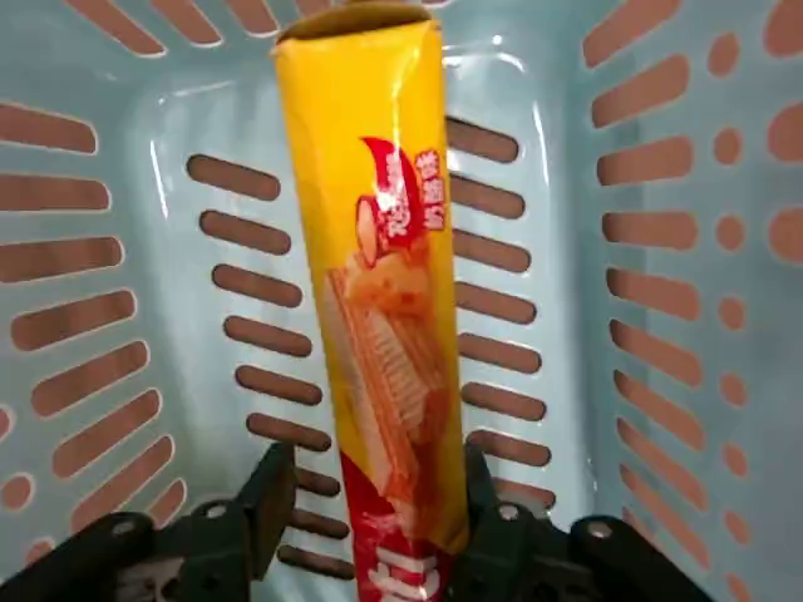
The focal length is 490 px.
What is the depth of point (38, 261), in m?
0.140
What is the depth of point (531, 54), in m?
0.176
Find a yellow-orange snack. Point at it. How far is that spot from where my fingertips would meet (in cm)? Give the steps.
Where the fingertips would meet: pixel (377, 465), depth ~ 15.6 cm
Yellow-orange snack: pixel (375, 290), depth ~ 9.6 cm
Ahead = object depth - fingertip depth = 9.6 - 15.6 = -6.0 cm
Right of the fingertips ~ 0.3 cm
Down from the fingertips ~ -5.4 cm
Total distance = sqrt(ahead**2 + right**2 + down**2) = sqrt((-6.0)**2 + 0.3**2 + (-5.4)**2) = 8.1 cm
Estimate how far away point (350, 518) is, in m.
0.115
